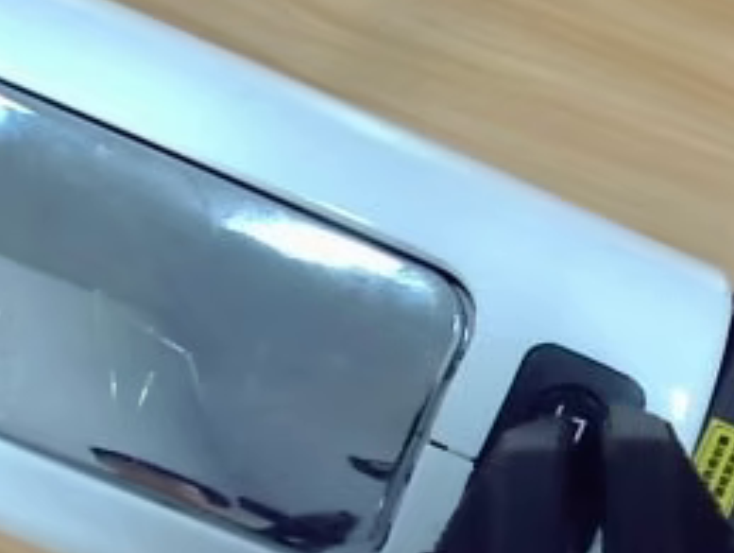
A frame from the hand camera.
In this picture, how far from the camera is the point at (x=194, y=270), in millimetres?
140 mm
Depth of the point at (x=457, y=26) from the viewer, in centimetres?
37.2 cm
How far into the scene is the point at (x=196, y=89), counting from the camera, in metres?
0.159 m
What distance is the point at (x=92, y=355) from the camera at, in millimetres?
141 mm
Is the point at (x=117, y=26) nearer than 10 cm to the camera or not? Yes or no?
no
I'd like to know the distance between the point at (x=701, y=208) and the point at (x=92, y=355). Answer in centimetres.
26.8 cm
